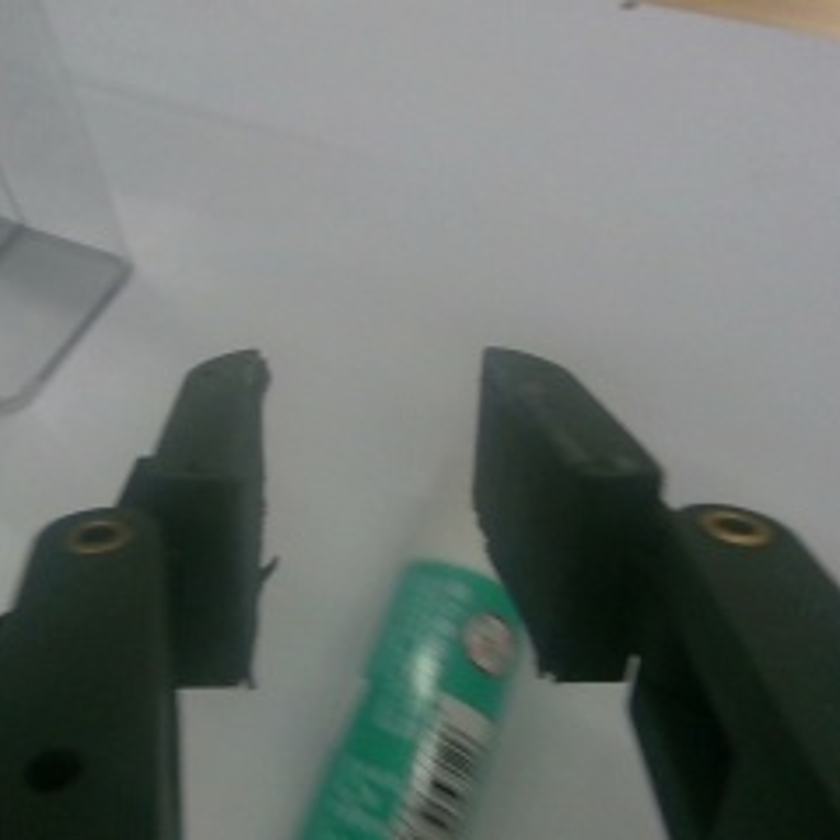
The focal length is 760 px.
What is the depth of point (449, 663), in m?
0.124
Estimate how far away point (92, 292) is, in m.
0.209
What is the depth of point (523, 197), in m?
0.223
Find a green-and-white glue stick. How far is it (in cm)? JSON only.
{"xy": [404, 778], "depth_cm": 11.4}
